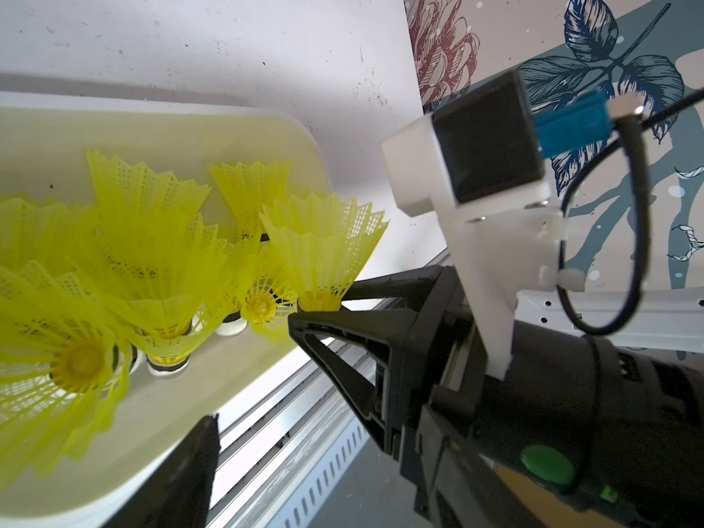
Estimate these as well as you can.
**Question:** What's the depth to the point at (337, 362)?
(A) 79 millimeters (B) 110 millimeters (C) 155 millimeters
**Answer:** C

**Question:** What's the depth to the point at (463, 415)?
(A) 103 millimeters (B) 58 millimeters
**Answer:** A

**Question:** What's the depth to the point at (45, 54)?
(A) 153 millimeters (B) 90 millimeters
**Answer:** A

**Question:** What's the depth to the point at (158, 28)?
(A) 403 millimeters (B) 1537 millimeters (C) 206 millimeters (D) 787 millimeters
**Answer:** C

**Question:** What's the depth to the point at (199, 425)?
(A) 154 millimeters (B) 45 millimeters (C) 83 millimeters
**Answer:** C

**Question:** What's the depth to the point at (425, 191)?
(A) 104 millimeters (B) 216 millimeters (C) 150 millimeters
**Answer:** A

